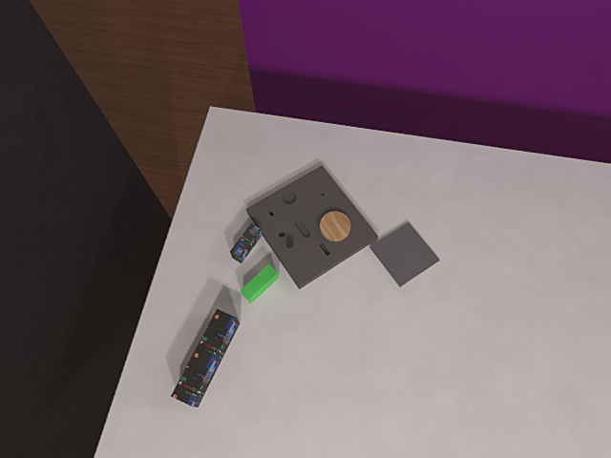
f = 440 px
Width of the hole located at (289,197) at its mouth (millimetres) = 25 millimeters
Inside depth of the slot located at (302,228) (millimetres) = 5 millimeters
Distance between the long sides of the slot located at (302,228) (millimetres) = 12 millimeters
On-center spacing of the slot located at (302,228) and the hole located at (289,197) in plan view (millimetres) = 64 millimeters
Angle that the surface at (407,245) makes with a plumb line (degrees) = 90 degrees
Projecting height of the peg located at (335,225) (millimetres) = 9 millimeters
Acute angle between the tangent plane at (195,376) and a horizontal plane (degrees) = 0 degrees
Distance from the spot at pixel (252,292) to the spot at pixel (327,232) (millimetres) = 159 millimeters
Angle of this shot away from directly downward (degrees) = 24 degrees
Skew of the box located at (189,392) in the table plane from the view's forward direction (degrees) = 24 degrees
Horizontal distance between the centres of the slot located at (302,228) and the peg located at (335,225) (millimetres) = 56 millimeters
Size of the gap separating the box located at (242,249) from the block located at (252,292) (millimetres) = 41 millimeters
